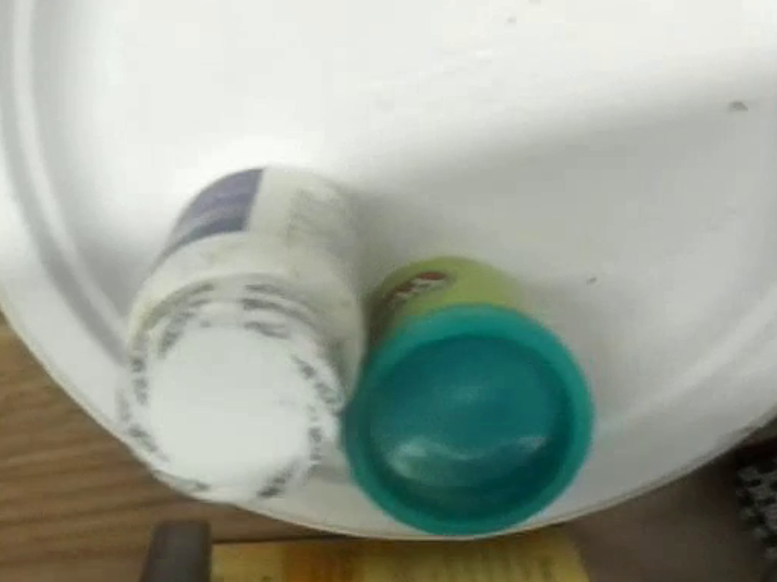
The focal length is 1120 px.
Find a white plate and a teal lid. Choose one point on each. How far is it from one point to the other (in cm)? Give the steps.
White plate: pixel (625, 63), depth ≈ 24.6 cm
Teal lid: pixel (470, 418), depth ≈ 22.9 cm
Difference in the image plane ≈ 8.6 cm
Depth difference = 24.6 - 22.9 = 1.7 cm
Distance = sqrt(difference in the image plane^2 + depth difference^2) = sqrt(8.6^2 + 1.7^2) = 8.8 cm
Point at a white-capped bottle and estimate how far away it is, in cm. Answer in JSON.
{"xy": [246, 319], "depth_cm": 18.7}
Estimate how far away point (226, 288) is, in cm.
19.1
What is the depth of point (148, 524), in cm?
30.6
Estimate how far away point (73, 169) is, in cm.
25.2
